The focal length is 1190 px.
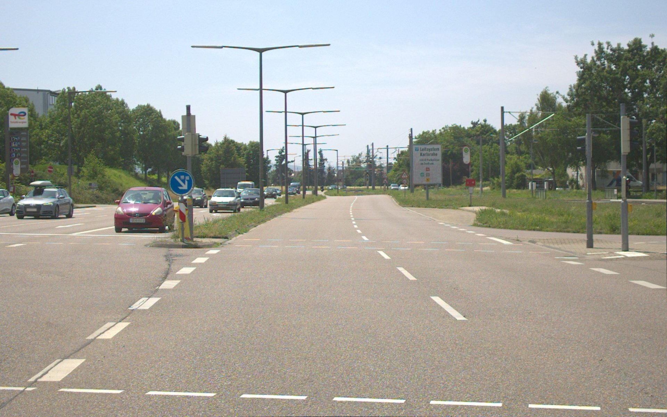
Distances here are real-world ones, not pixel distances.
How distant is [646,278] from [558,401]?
12251mm

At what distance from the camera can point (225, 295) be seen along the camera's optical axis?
16.8m

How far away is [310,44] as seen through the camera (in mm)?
63295

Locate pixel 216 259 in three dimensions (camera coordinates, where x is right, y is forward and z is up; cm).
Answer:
(-236, 2452, -114)

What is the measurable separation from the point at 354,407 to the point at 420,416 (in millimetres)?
564

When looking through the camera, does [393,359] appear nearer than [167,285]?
Yes

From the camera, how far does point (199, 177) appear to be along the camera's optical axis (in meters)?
30.4

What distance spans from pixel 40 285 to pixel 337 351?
8563mm

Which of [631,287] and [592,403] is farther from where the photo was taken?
[631,287]

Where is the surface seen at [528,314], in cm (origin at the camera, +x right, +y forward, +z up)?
(240, 1445, -133)

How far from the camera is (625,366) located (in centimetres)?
1035

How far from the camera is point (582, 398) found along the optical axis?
8680 mm

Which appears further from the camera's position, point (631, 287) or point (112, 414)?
point (631, 287)

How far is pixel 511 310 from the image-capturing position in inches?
584

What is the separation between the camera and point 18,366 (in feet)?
33.1

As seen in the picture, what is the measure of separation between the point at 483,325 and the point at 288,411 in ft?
18.0

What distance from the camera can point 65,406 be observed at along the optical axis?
838 centimetres

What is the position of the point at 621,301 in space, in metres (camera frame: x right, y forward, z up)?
(3.96, 16.27, -1.32)

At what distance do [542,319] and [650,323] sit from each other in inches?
48.0

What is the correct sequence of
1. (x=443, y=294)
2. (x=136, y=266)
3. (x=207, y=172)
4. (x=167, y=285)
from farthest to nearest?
(x=207, y=172), (x=136, y=266), (x=167, y=285), (x=443, y=294)

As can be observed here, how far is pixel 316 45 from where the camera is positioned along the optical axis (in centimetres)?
6321

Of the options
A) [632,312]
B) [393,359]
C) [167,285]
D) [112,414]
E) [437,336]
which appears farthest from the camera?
[167,285]

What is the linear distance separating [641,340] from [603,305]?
3607 mm
